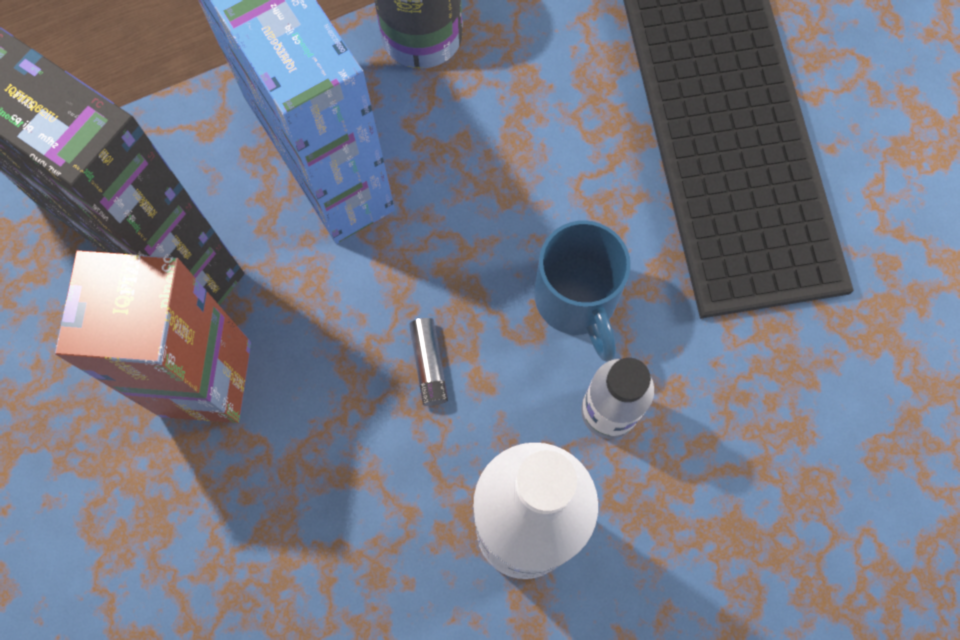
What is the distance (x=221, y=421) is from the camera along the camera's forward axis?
796 mm

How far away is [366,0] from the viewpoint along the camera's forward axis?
5.709 ft

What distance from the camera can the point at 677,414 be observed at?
31.43 inches

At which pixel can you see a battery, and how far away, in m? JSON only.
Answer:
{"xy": [428, 362], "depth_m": 0.791}

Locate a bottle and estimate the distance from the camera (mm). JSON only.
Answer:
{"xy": [617, 397], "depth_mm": 691}

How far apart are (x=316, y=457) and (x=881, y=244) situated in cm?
51.3

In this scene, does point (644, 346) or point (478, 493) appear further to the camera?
point (644, 346)

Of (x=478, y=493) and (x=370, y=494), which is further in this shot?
(x=370, y=494)

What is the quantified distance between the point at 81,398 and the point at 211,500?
0.465 ft

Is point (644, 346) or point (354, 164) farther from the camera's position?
point (644, 346)

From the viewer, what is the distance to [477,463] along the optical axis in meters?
0.79

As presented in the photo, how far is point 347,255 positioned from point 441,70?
197 millimetres

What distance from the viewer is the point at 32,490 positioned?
784mm

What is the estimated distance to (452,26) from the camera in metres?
0.85

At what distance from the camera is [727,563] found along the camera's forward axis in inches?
30.08

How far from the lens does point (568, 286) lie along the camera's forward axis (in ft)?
2.71

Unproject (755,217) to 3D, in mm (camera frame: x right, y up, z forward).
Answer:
(235, 87, 830)

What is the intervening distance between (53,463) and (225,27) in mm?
383

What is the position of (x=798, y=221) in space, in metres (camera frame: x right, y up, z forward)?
(0.271, 0.084, 0.828)
